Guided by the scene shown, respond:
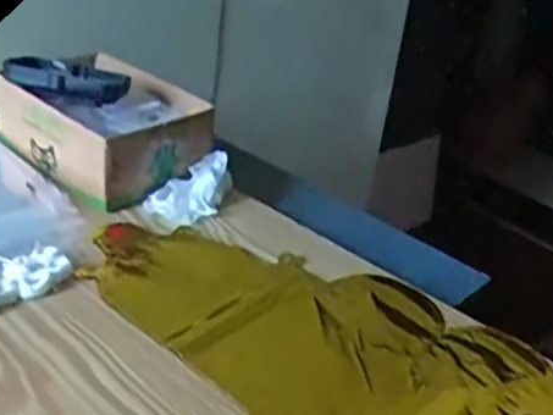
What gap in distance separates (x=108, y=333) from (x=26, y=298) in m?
0.068

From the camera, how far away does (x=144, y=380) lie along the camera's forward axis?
0.463 metres

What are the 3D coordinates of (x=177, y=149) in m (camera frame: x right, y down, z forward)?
(-0.091, -0.053, 0.677)

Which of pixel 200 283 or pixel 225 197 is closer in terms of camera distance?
pixel 200 283

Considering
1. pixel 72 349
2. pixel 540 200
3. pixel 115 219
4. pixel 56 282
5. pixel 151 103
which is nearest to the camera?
pixel 72 349

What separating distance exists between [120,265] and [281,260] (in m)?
0.127

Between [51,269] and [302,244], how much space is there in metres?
0.205

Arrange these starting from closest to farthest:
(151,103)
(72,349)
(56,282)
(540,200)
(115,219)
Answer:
1. (72,349)
2. (56,282)
3. (115,219)
4. (151,103)
5. (540,200)

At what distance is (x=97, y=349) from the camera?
19.13 inches

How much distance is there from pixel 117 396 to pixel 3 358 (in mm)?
81

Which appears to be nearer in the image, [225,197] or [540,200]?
[225,197]

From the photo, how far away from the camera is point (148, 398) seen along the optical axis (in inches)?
17.70

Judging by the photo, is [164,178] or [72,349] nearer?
[72,349]

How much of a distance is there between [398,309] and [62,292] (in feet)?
0.820

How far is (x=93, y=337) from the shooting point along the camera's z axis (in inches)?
19.55

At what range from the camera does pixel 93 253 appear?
584 mm

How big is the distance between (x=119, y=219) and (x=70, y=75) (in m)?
0.151

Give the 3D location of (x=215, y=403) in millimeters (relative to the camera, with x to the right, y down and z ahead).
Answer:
(-37, 120, 452)

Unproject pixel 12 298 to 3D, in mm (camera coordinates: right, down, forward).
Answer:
(-184, 63, 518)

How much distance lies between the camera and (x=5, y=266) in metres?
0.545

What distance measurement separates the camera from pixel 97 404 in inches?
17.37

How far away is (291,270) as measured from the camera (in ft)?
1.947

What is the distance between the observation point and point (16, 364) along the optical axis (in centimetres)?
46.6
